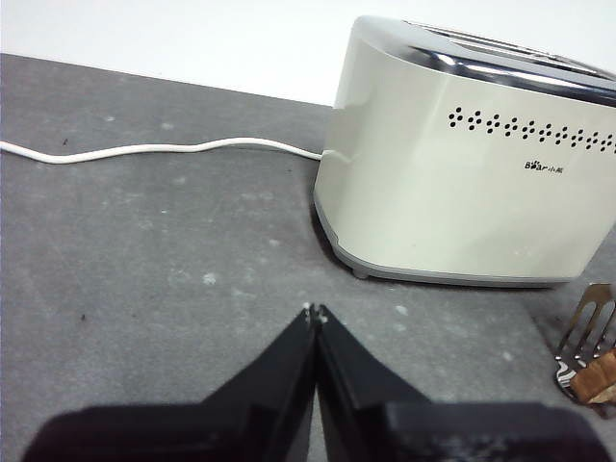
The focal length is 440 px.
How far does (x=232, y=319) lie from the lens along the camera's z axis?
0.951 ft

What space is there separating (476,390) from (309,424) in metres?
0.21

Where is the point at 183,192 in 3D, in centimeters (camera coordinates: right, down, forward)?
(-12.5, -3.8, 41.5)

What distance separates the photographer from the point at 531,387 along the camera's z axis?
298 millimetres

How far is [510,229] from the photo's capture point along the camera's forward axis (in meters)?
0.34

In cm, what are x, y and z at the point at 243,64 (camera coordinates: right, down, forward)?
(-11.7, -27.3, 71.3)

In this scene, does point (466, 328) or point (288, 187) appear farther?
point (288, 187)

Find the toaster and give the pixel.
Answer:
(462, 183)

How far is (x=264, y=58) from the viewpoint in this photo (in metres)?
0.72

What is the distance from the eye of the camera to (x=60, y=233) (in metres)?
0.33

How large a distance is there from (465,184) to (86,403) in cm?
26.3

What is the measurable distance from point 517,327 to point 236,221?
25.0cm

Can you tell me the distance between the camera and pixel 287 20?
2.272ft

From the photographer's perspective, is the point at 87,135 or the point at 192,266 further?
the point at 87,135

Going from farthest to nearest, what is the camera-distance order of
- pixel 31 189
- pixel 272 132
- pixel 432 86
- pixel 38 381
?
pixel 272 132 > pixel 31 189 > pixel 432 86 > pixel 38 381

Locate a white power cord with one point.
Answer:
(145,148)

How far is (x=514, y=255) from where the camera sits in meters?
0.35

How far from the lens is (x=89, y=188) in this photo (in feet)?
1.27

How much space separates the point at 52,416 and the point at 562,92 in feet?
1.12
